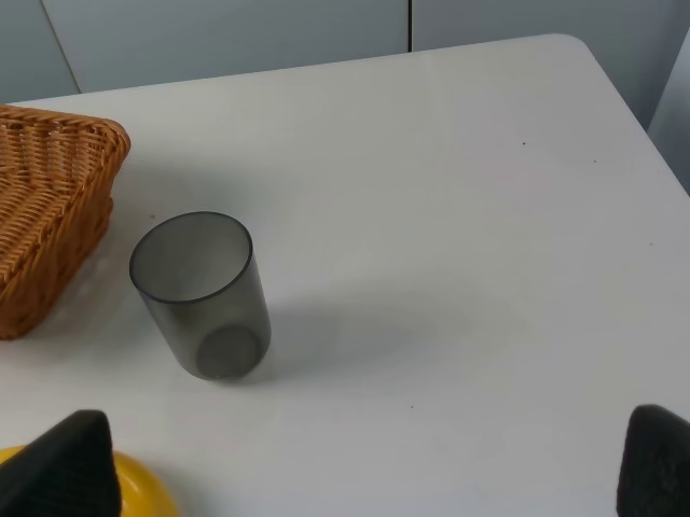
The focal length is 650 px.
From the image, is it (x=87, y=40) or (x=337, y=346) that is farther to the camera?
(x=87, y=40)

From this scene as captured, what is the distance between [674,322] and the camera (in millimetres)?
435

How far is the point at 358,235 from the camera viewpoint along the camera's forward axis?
1.636ft

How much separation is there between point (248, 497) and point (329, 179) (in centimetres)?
26.6

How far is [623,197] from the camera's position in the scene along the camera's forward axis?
513 millimetres

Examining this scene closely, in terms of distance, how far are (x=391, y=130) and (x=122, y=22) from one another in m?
0.335

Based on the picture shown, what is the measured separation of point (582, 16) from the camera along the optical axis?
2.383ft

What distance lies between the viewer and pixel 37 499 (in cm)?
9.3

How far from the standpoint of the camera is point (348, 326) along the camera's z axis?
1.454ft

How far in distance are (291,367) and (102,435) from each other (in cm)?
31.3

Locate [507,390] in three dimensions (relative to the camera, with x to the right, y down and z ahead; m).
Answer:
(0.098, 0.081, 0.408)

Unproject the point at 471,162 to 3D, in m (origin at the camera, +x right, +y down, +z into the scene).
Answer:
(0.103, -0.082, 0.548)

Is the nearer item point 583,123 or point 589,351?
point 589,351

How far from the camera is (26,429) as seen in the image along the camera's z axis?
404 mm

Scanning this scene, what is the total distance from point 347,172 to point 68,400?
0.271m

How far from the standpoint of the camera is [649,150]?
1.799 feet

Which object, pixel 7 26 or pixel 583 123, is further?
pixel 7 26
